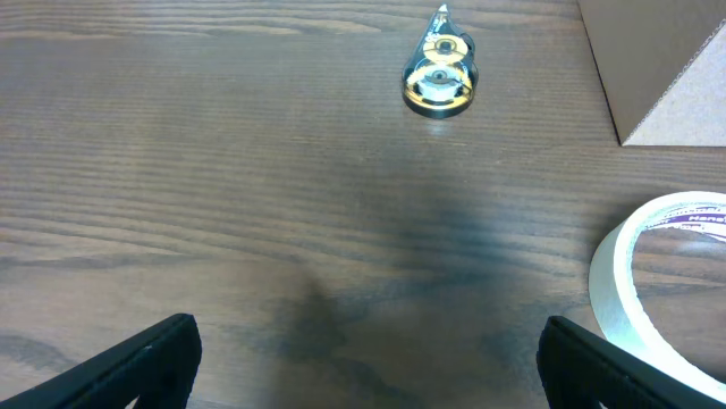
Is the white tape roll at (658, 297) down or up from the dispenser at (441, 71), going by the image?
Down
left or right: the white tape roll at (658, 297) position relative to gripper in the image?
Right
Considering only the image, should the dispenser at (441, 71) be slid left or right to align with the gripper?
Left
